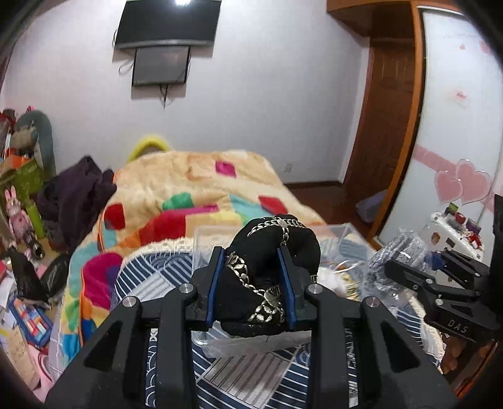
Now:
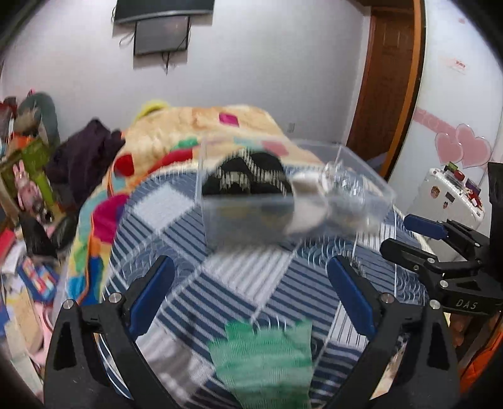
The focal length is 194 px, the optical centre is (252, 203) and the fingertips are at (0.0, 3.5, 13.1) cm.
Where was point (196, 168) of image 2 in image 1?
[189, 248]
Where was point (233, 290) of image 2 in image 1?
[232, 396]
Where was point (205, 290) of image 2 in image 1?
[206, 396]
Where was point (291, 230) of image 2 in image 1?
[291, 342]
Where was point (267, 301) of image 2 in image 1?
[264, 405]
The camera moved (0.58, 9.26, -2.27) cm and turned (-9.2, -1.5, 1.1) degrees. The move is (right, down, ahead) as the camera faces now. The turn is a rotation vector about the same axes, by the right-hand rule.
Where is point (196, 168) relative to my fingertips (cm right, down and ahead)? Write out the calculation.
In image 1: (189, 248)
Lens distortion: too large to triangulate
Depth ≈ 34.5 cm
Right of the camera ≈ -10.4 cm
Down from the camera ≈ -6.5 cm
From the fingertips = (right, down, depth) - fingertips = (-10.4, -6.5, 34.5) - (0.0, 3.5, 13.1) = (-10.4, -10.0, 21.4) cm
Would closing now pinch that exact spot? no
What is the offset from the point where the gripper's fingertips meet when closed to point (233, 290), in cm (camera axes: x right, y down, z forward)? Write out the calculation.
In image 1: (232, 396)
Lens distortion: too large to triangulate
Depth ≈ 17.5 cm
Right of the camera ≈ -1.8 cm
Down from the camera ≈ 8.4 cm
From the fingertips = (right, down, depth) - fingertips = (-1.8, 8.4, 17.5) - (0.0, 3.5, 13.1) = (-1.8, 4.9, 4.4) cm
Would closing now pinch that exact spot? no
